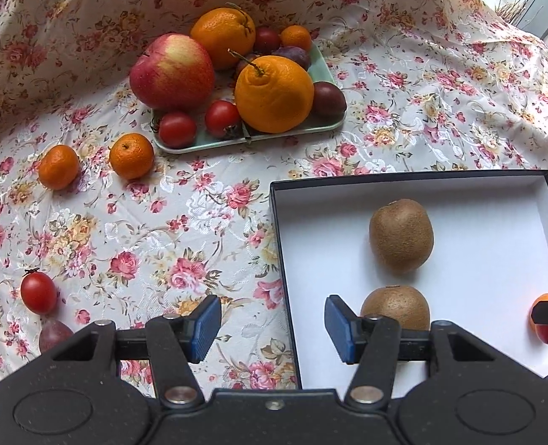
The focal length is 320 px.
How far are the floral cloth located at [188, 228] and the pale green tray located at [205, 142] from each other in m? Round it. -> About 0.08 m apart.
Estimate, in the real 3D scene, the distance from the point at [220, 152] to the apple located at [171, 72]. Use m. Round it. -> Estimated: 0.09 m.
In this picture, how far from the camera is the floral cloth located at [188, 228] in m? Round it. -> It's roughly 0.25 m from the lens.
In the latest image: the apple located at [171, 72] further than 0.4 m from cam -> no
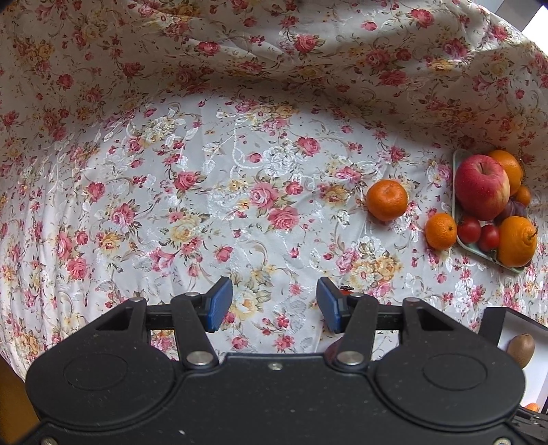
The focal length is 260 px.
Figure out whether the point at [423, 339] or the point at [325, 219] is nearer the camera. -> That's the point at [423, 339].
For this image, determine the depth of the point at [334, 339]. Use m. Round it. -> The depth is 0.22 m.
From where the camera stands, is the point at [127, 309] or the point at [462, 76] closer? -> Closer: the point at [127, 309]
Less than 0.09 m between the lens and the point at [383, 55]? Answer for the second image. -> no
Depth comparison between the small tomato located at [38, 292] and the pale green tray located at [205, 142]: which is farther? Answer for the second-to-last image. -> The pale green tray.
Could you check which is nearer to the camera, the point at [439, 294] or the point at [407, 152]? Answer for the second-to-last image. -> Should be the point at [439, 294].
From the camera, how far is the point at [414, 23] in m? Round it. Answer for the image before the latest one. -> It's 0.35 m away.
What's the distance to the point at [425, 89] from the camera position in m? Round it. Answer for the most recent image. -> Roughly 0.23 m.
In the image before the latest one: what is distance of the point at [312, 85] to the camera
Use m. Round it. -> Roughly 0.25 m.
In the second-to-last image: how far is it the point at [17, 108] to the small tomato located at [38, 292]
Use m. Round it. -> Straight line: 0.26 m.
